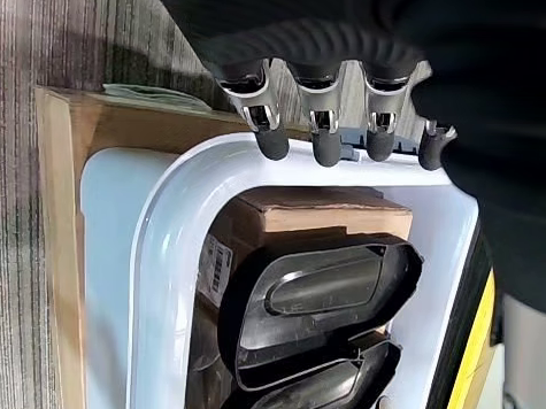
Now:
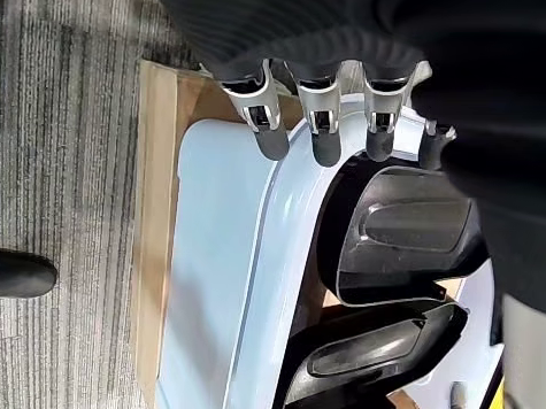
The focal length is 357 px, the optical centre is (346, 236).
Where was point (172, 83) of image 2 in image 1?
[65, 112]
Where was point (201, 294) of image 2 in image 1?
[116, 336]
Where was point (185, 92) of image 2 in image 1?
[80, 121]
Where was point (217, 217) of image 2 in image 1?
[123, 254]
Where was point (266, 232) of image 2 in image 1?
[143, 282]
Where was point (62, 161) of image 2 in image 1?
out of view
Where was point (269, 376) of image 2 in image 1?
out of view
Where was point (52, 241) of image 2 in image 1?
out of view
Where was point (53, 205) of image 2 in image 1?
out of view
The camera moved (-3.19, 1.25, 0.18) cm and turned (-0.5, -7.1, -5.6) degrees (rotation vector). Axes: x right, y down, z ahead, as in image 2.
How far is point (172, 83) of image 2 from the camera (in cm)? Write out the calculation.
Same point in image 1: (65, 112)
Lens distortion: small
Without the rotation = (65, 112) rotated by (0.5, 7.1, 5.6) degrees = (142, 96)
Parallax in x = 142 − 172 = -30 px
Pixels from centre = 142 − 346 = -204 px
Depth = (focal length × move right − pixels from centre × move ahead) / parallax = (357 × (-3.19) − (-204) × 0.18) / (-30) = (-1138.83 − (-36.72)) / (-30) = -1102.11 / (-30) = 36.7 cm
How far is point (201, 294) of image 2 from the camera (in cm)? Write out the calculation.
Same point in image 1: (116, 336)
Lens distortion: small
Without the rotation = (116, 336) rotated by (0.5, 7.1, 5.6) degrees = (167, 307)
Parallax in x = 167 − 201 = -34 px
Pixels from centre = 167 − 346 = -179 px
Depth = (focal length × move right − pixels from centre × move ahead) / parallax = (357 × (-3.19) − (-179) × 0.18) / (-34) = (-1138.83 − (-32.22)) / (-34) = -1106.61 / (-34) = 32.5 cm
